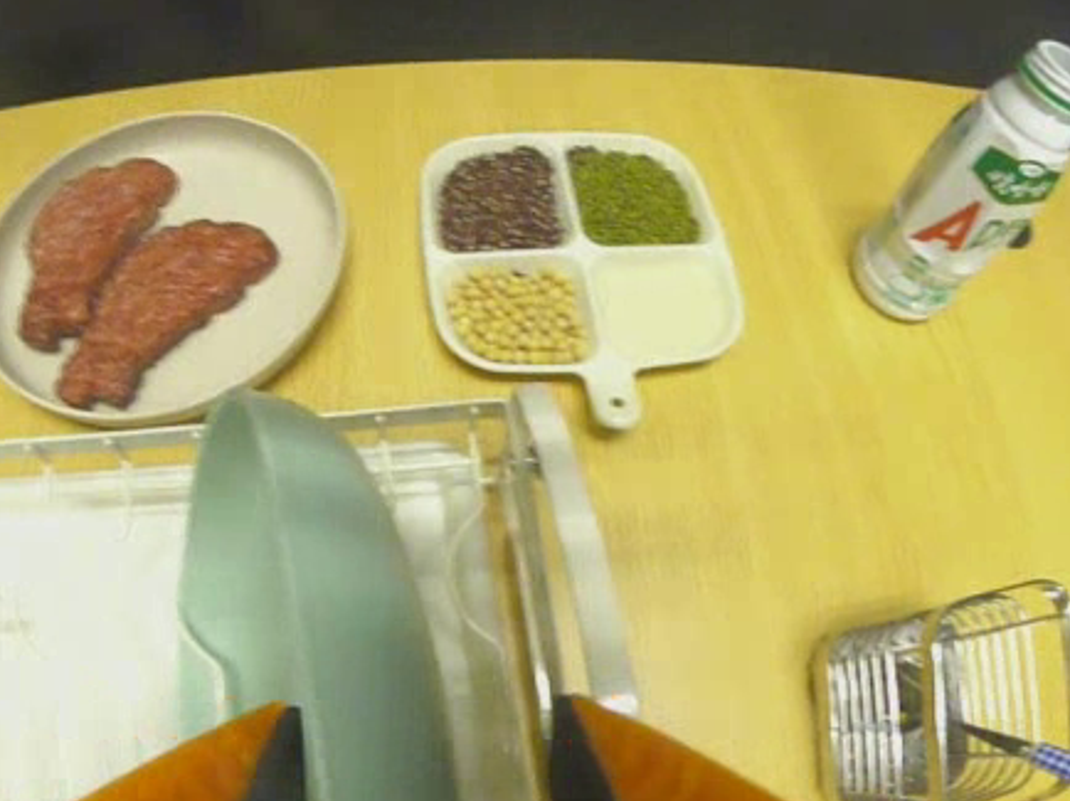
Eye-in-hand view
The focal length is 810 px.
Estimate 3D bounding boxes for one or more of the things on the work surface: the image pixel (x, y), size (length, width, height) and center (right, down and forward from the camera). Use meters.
- white divided plate: [652, 306]; [0.170, 0.159, 0.020]; [0.026, -0.063, 0.404] m

